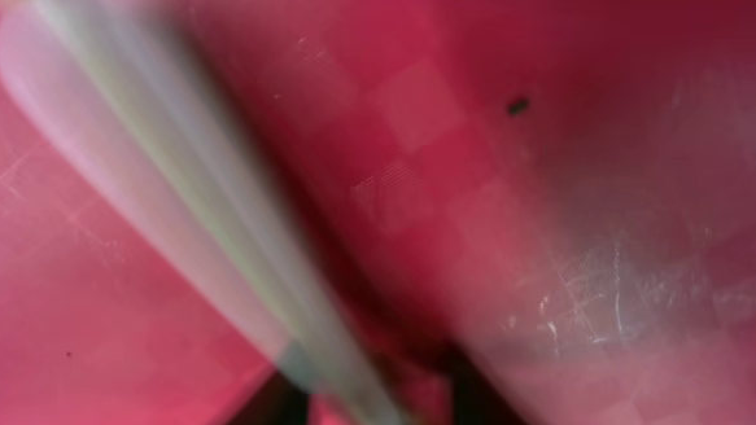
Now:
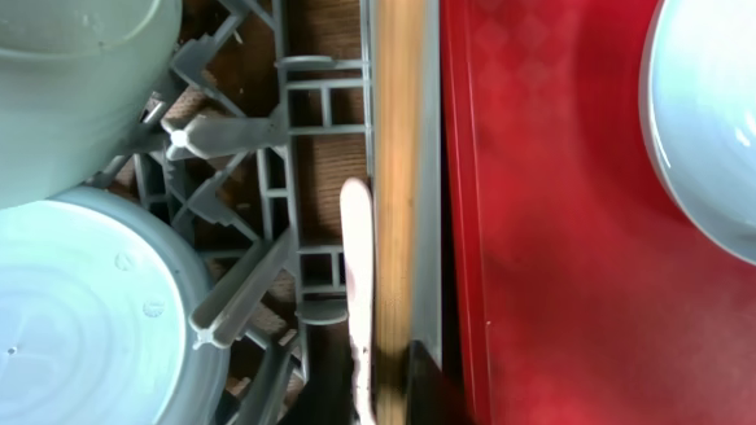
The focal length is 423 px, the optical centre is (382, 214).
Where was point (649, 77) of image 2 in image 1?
out of view
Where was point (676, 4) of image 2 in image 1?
out of view
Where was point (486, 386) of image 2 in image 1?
out of view
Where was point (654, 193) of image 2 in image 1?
out of view
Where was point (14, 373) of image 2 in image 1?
out of view
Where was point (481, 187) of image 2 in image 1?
out of view
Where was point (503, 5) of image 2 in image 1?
out of view
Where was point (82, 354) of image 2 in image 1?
out of view
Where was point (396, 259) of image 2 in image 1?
moved
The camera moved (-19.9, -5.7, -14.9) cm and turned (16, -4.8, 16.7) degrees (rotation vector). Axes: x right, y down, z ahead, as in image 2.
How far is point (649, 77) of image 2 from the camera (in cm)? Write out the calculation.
In image 1: out of view, so can't triangulate
Depth by eye ≈ 18.5 cm
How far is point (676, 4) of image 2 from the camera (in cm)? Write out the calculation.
In image 1: out of view, so can't triangulate
Depth by eye ≈ 18.2 cm
